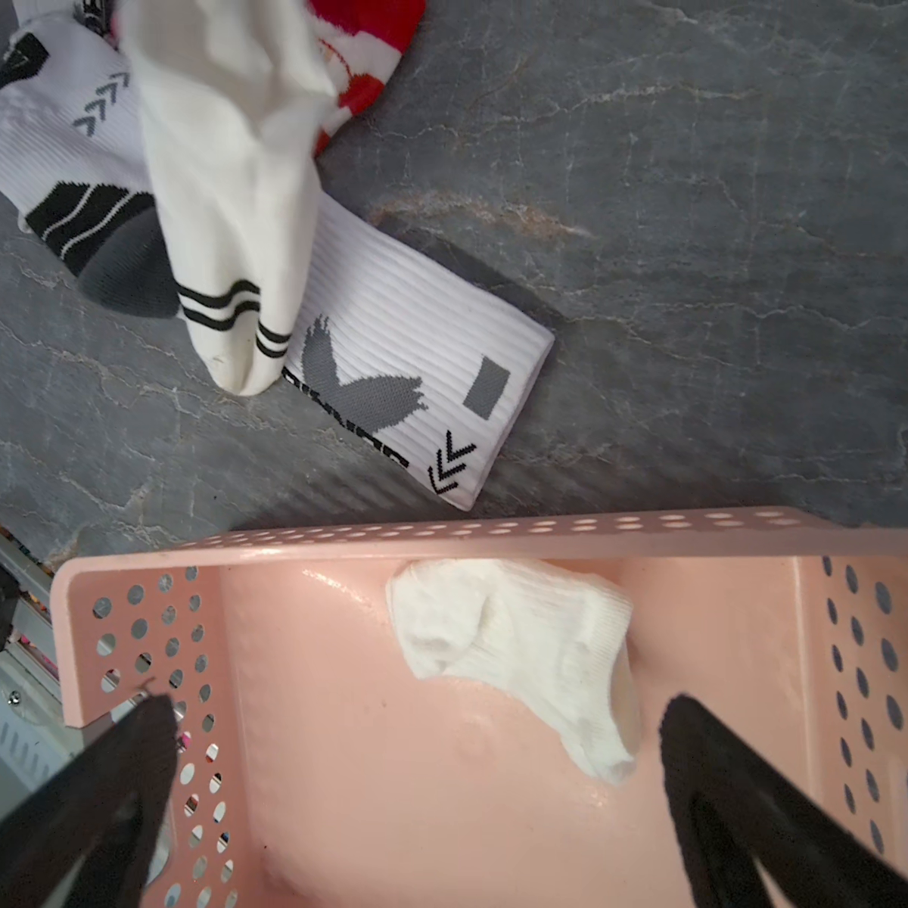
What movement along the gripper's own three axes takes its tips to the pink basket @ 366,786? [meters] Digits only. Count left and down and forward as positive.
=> 0.024, 0.169, 0.093
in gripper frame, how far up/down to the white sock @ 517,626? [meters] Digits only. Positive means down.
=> 0.060
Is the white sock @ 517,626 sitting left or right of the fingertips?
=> right
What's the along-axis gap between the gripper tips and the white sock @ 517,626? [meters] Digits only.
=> 0.084
